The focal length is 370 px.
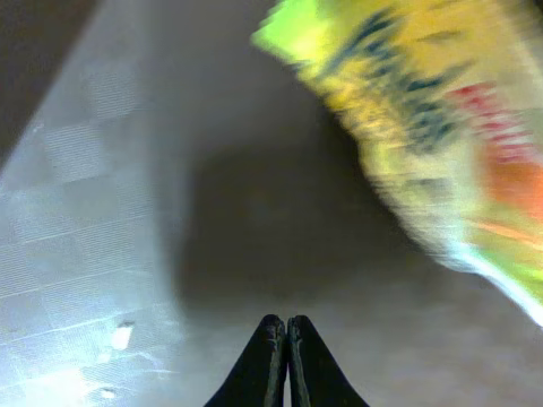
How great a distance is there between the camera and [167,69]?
85mm

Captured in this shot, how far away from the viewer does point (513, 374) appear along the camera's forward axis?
0.414 feet

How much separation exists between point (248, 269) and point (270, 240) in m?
0.010

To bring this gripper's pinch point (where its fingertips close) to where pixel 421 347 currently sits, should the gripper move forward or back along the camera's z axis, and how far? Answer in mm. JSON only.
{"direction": "forward", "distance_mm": 21}

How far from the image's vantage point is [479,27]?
87 mm

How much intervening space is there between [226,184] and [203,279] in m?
0.027

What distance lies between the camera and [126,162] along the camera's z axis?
88 mm

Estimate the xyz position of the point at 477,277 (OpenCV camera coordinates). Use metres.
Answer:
(0.064, 0.023, 0.112)

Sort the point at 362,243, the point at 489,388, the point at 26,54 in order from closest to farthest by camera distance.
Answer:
the point at 26,54 < the point at 362,243 < the point at 489,388

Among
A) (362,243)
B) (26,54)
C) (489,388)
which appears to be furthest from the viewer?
(489,388)

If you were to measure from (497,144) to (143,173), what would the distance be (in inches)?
3.66

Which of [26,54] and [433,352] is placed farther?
[433,352]

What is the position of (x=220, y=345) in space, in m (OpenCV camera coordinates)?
(-0.015, 0.040, 0.104)

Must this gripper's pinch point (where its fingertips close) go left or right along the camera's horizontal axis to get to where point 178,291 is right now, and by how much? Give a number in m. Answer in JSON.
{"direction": "left", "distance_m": 0.027}

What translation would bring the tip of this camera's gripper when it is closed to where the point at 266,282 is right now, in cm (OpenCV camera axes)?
(-0.3, -1.2, 0.7)

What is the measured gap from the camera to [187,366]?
104 mm

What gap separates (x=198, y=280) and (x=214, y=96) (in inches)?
1.88

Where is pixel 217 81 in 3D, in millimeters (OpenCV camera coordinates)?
(-13, -29, 88)

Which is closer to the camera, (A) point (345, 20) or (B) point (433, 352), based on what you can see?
(A) point (345, 20)

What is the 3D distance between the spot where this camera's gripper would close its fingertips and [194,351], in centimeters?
2.6

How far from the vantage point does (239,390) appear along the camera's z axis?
2.38 inches

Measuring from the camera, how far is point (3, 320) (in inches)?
3.65

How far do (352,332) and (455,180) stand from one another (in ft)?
0.176

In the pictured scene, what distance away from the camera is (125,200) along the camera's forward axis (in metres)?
0.091

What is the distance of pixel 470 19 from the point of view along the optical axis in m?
0.087

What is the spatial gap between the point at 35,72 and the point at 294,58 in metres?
0.058

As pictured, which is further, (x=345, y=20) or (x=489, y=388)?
(x=489, y=388)
